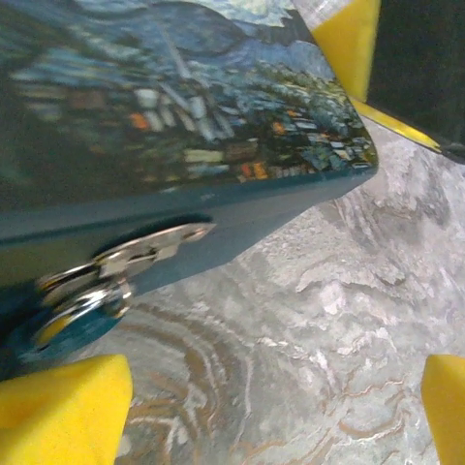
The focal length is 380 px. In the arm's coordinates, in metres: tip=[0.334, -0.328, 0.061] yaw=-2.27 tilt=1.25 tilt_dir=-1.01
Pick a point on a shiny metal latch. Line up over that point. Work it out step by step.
Shiny metal latch: pixel (96, 286)
Going straight down, the gripper lands at: (182, 410)
Error right in the image ≈ -0.046 m
Error up in the image ≈ 0.005 m
Image right, in the arm's axes = (cos(yaw), sin(yaw)) = (cos(-2.27), sin(-2.27)) = (-0.644, -0.765)
Image up, in the arm's axes = (-sin(yaw), cos(yaw)) = (0.765, -0.644)
Move = error right · image right + error up · image up = -0.046 · (-0.644, -0.765) + 0.005 · (0.765, -0.644) = (0.033, 0.032) m
Goal = tip + move = (0.334, -0.328) + (0.033, 0.032) = (0.367, -0.296) m
Distance to move = √(0.033² + 0.032²) = 0.046 m
Already lined up (within 0.02 m)? 0.046 ≥ 0.02, so no
